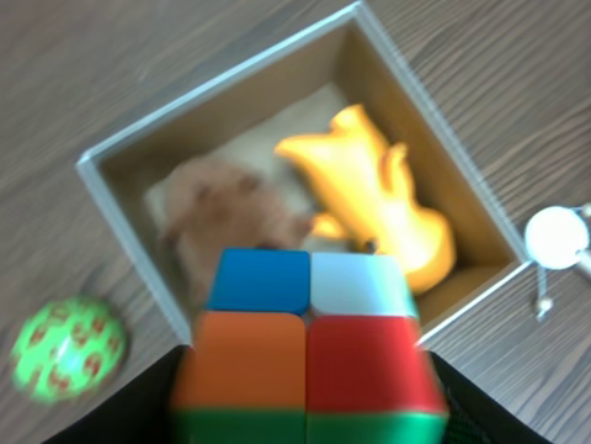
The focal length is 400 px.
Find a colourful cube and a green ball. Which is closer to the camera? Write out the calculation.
Colourful cube: at (376, 405), depth ~ 6.6 cm
Green ball: at (70, 347), depth ~ 24.3 cm
Comparison: 6.6 < 24.3
Closer: colourful cube
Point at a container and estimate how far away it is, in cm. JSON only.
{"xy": [335, 67], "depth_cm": 30.9}
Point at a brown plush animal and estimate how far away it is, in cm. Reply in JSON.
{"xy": [228, 211], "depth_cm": 21.5}
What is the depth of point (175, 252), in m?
0.224
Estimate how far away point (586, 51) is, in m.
0.362
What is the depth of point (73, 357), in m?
0.243
